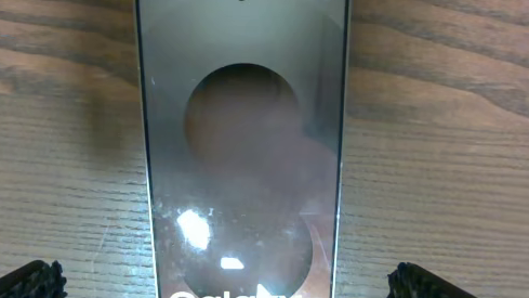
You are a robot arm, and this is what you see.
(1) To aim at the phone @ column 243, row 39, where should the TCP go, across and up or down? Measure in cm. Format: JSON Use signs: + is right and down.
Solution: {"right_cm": 0.7, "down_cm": -5.5}
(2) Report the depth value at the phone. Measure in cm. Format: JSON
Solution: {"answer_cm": 12.7}
